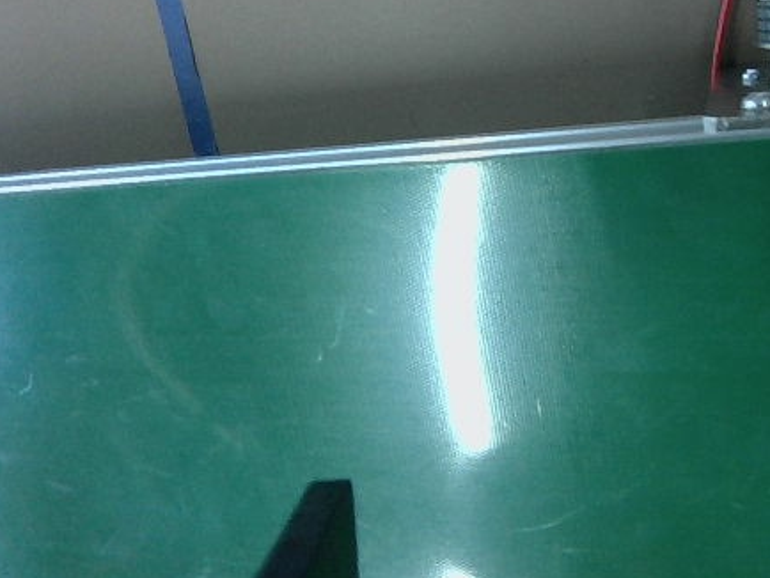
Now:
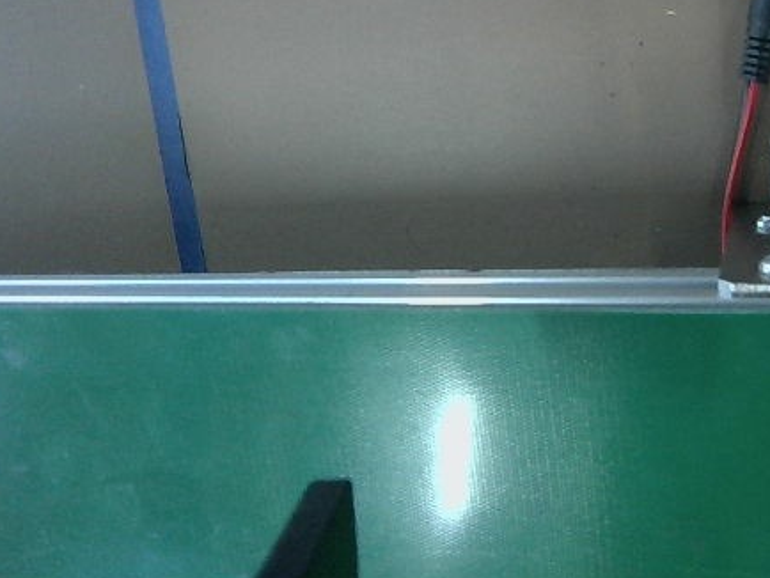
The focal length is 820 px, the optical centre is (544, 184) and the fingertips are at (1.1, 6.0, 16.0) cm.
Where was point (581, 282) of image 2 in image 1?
[570, 134]
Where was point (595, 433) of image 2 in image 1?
[590, 285]
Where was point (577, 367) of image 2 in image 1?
[570, 213]
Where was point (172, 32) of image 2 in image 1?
out of view
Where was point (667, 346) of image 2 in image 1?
[657, 184]
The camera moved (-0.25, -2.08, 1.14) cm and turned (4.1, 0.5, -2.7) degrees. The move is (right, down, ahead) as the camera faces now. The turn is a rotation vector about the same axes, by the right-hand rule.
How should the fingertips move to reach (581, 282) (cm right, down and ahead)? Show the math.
Same point in image 1: (570, 134)
Lens distortion: small
With the camera's turn undone = (570, 134) rotated by (-4.1, -0.5, 2.7) degrees = (564, 194)
Shift in y = 194 − 282 = -88 px
Pixels from centre = 194 − 184 = 10 px
Depth = (focal length × move down − pixels from centre × move ahead) ÷ shift = (820 × (-2.08) − 10 × 1.14) ÷ (-88) = (-1705.6 − 11.4) ÷ (-88) = -1717 ÷ (-88) = 19.5 cm
Right of the camera = (x − centre x) × depth ÷ focal length = (581 − 544) × 19.5 ÷ 820 = 0.9 cm
Down from the camera = (y − centre y) × depth ÷ focal length = (282 − 184) × 19.5 ÷ 820 = 2.3 cm
From the fingertips = (right, down, depth) − fingertips = (0.9, 2.3, 19.5) − (1.1, 6.0, 16.0) = (-0.2, -3.7, 3.5) cm
Between the fingers? no
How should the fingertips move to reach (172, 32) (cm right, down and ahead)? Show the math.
Same point in image 1: out of view, so can't triangulate
Depth ≈ 26.8 cm
Right of the camera = (x − centre x) × depth ÷ focal length = (172 − 544) × 26.8 ÷ 820 = -12.2 cm
Down from the camera = (y − centre y) × depth ÷ focal length = (32 − 184) × 26.8 ÷ 820 = -5.0 cm
From the fingertips = (right, down, depth) − fingertips = (-12.2, -5.0, 26.8) − (1.1, 6.0, 16.0) = (-13.3, -11.0, 10.8) cm
Between the fingers? no
